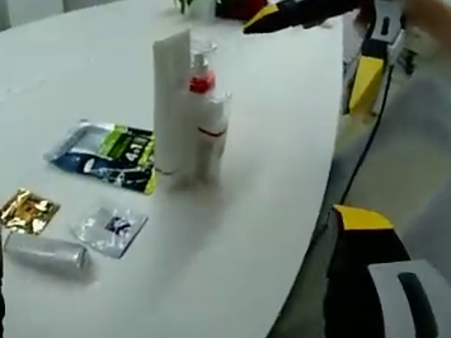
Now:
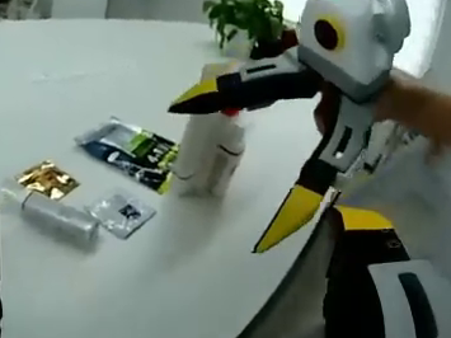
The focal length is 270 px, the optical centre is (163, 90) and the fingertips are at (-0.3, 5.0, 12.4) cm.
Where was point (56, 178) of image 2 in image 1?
[34, 207]
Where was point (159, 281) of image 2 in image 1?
[166, 296]
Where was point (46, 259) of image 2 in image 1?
[40, 300]
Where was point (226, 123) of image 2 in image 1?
[200, 102]
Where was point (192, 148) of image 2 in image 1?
[169, 138]
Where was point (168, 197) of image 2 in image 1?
[157, 197]
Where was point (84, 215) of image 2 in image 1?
[70, 243]
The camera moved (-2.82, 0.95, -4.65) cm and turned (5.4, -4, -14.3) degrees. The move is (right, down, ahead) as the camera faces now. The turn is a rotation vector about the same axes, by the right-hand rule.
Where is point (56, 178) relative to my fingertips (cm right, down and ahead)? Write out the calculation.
In image 1: (34, 207)
Lens distortion: too large to triangulate
Depth ≈ 32.1 cm
Right of the camera ≈ -14.0 cm
Down from the camera ≈ 11.5 cm
Offset = (right, down, depth) − fingertips = (-14.0, 11.5, 32.1) − (-0.3, 5.0, 12.4) = (-13.7, 6.5, 19.7) cm
Between the fingers? no
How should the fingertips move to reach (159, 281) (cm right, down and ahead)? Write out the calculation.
In image 1: (166, 296)
Lens distortion: too large to triangulate
Depth ≈ 22.3 cm
Right of the camera ≈ -0.4 cm
Down from the camera ≈ 19.3 cm
Offset = (right, down, depth) − fingertips = (-0.4, 19.3, 22.3) − (-0.3, 5.0, 12.4) = (-0.1, 14.3, 9.9) cm
Between the fingers? no
